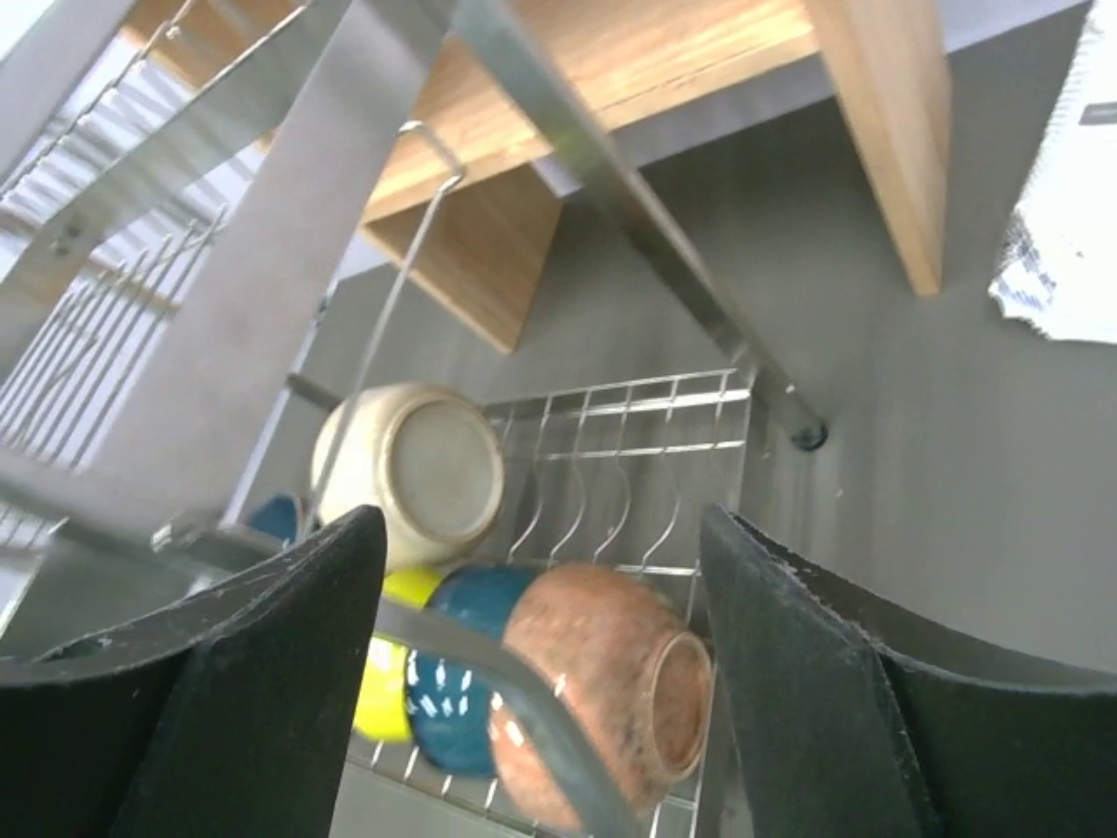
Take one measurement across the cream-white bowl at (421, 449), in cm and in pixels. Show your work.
Physical size: about 12.2 cm
Edge pixels: (339, 452), (499, 507)
Size in pixels = sqrt((499 - 339)^2 + (507 - 452)^2) = 169 px
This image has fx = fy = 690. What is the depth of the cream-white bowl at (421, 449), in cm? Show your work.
Distance = focal length * physical size / size in pixels = 690 * 12.2 / 169 = 49.8 cm
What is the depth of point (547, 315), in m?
0.687
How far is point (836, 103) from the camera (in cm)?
58.3
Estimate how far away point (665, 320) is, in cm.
58.5
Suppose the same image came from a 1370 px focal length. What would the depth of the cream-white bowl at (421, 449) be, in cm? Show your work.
Distance = focal length * physical size / size in pixels = 1370 * 12.2 / 169 = 98.9 cm
